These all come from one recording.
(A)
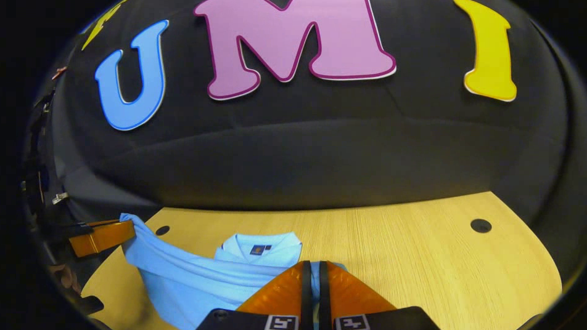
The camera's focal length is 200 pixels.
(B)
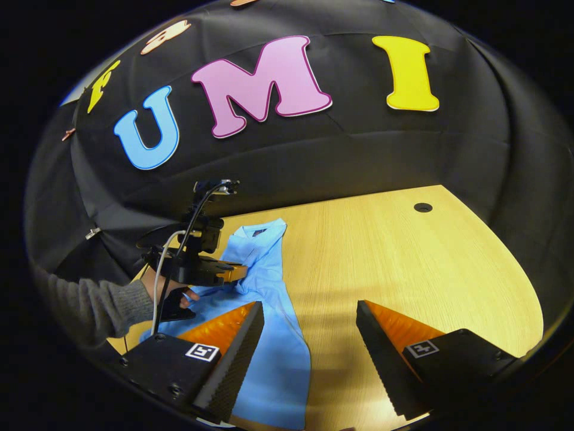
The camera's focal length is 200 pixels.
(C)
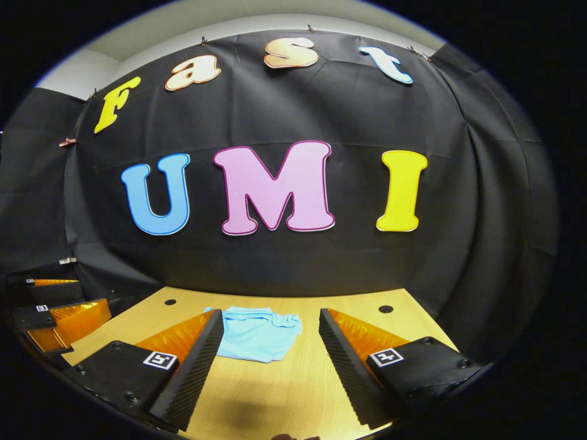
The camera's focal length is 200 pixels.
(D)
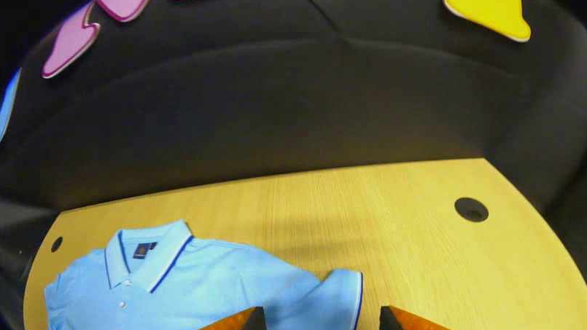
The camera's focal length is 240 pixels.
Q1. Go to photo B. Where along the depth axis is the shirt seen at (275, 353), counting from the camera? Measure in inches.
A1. Looks like 7.9 in.

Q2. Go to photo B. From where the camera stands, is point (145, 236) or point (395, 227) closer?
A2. Point (395, 227) is nearer.

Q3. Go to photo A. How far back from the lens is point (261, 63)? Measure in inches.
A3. Close to 10.9 in.

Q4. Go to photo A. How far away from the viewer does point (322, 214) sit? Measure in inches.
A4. About 16.3 in.

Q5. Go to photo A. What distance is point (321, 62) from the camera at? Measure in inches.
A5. I'd say 10.4 in.

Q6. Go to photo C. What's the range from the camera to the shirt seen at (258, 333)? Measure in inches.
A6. Its depth is about 18.3 in.

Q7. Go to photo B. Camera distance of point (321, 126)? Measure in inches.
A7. Roughly 17.6 in from the viewpoint.

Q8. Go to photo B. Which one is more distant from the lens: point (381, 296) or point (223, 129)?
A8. Point (223, 129) is farther.

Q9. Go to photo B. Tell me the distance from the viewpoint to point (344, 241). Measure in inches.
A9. I'd estimate 15.2 in.

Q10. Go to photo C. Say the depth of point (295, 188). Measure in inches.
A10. About 21.2 in.

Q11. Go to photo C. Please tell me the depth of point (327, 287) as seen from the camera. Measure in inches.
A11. Maybe 24.6 in.

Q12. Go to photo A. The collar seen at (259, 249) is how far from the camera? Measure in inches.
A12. It's roughly 13.4 in from the lens.

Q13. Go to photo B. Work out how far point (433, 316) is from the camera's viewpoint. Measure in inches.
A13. I'd say 6.5 in.

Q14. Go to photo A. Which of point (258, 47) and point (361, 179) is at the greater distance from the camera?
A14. That's point (361, 179).

